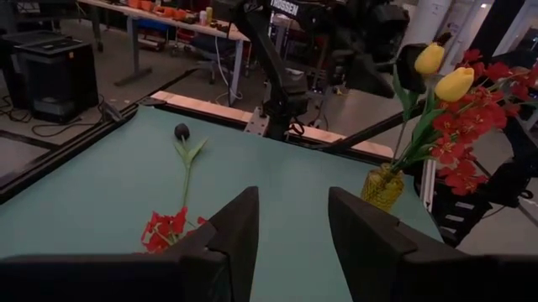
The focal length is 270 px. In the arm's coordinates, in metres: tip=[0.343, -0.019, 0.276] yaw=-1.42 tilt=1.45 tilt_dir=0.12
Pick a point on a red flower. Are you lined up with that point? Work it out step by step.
Red flower: pixel (166, 230)
Where the gripper would land if lowered vertically: below the picture
Offset right in the picture ≈ -0.102 m
Offset up in the picture ≈ 0.184 m
Picture right, in the arm's axes = (cos(yaw), sin(yaw)) = (cos(-1.42), sin(-1.42)) = (0.150, -0.989)
Picture up, in the arm's axes = (-sin(yaw), cos(yaw)) = (0.989, 0.150)
Move = offset right × picture right + offset up × picture up = -0.102 × (0.150, -0.989) + 0.184 × (0.989, 0.150) = (0.167, 0.128) m
Target = tip + move = (0.343, -0.019) + (0.167, 0.128) = (0.510, 0.109) m
Length of the move = √(0.167² + 0.128²) = 0.210 m
Lined up (within 0.02 m)? 0.210 ≥ 0.02, so no
